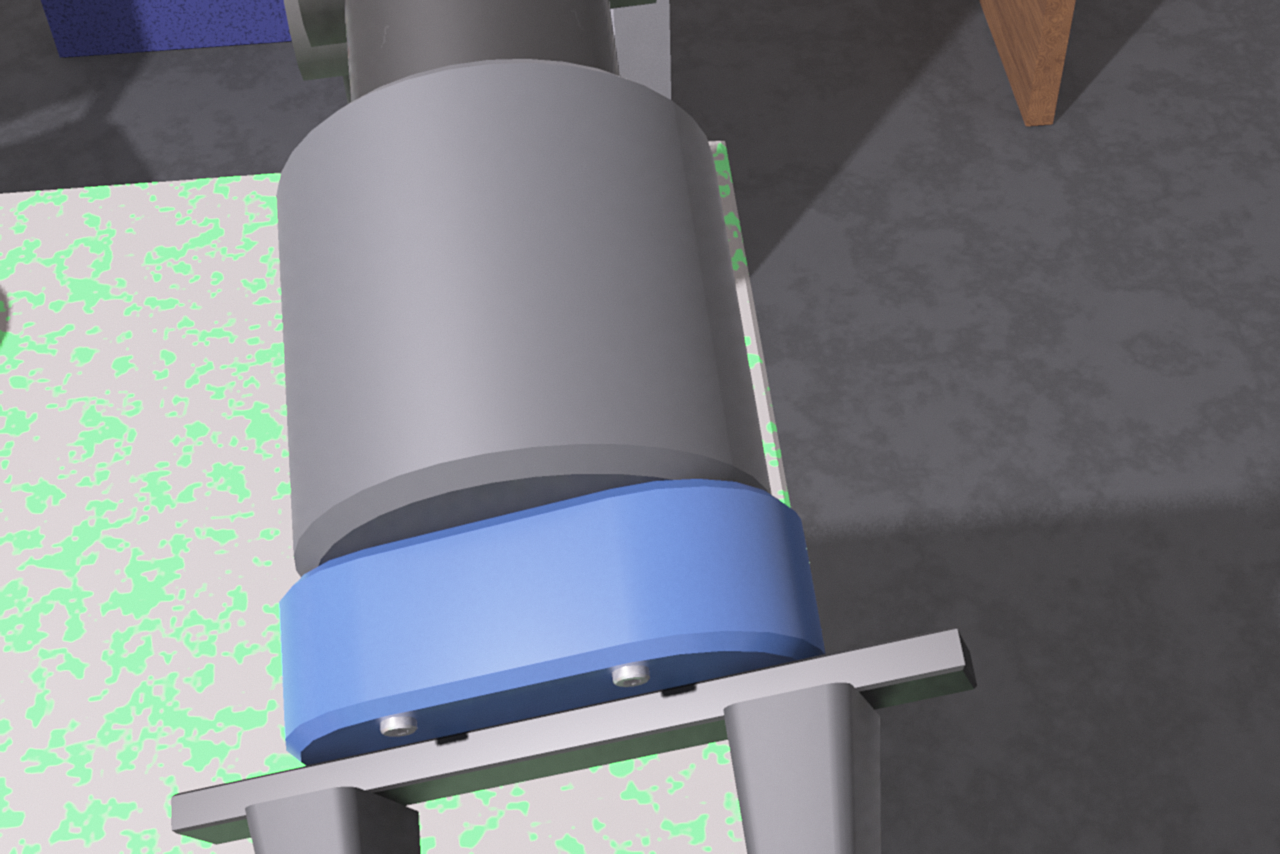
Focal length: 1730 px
Can you estimate how far pixel (x=444, y=331) is from pixel (x=657, y=488) in centimeters? Leave out the unit.
3.6
Based on this photo, what's the distance between pixel (x=368, y=115) and pixel (x=854, y=159) in centimeters? Leave out the unit.
173.5
I'd like to know the distance between pixel (x=882, y=724) and pixel (x=295, y=386). Use centimeters. Leave out the unit.
125.0
distance camera pixel (x=1133, y=727)
Use centimeters. Leave out the unit.
144.4
what is the distance from camera to pixel (x=882, y=724) minus the distance to pixel (x=657, y=488)
Use centimeters. Leave out the unit.
121.8
What distance separates pixel (x=854, y=159) from the camera in centimeters? Leave out the unit.
194.8
how about pixel (x=295, y=386), is it farther than 20 cm from the camera
Yes.
